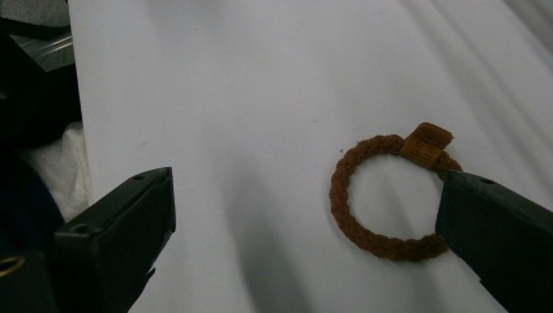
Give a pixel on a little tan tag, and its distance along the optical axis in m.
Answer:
(425, 144), 0.115 m

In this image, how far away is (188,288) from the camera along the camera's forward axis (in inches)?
4.80

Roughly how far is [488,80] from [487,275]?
0.316 ft

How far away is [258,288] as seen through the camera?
11.7 centimetres

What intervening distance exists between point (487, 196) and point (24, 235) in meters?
0.32

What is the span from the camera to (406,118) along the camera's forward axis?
5.09 inches

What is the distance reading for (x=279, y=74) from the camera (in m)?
0.15

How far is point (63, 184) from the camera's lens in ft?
0.89

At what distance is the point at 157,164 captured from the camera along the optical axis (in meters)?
0.14

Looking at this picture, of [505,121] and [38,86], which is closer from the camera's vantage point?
[505,121]

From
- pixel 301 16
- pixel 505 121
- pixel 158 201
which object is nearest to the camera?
pixel 158 201

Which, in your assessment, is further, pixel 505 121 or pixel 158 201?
pixel 505 121

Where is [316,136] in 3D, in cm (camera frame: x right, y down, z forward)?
(1.9, -0.9, 13.4)

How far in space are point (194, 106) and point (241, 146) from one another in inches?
1.41

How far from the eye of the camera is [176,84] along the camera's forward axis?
156 mm

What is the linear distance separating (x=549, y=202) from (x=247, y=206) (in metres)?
0.12

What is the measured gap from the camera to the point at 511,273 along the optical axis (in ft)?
0.22

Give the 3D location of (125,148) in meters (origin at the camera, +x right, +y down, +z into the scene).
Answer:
(-0.079, -0.004, 0.148)

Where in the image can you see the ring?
(385, 196)
